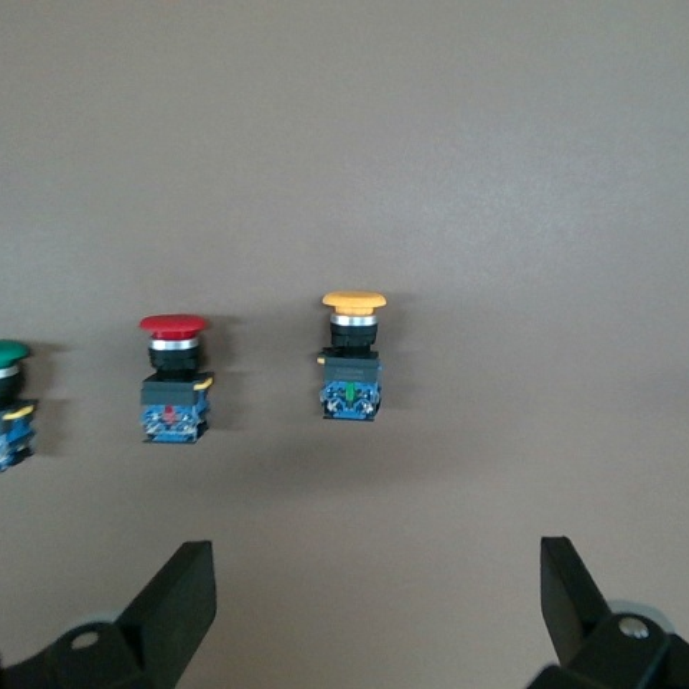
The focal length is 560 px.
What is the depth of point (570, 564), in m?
0.13
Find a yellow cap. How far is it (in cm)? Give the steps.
Pixel: (348, 302)
Edge pixels: (323, 303), (385, 303)
Size in pixels = 385 - 323 = 62 px
Real size ≈ 3.7 cm
Distance from the camera = focal length · real size / size in pixels = 560 · 3.7 / 62 = 33.4 cm
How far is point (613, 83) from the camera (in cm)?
34.5
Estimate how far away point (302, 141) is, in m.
0.35
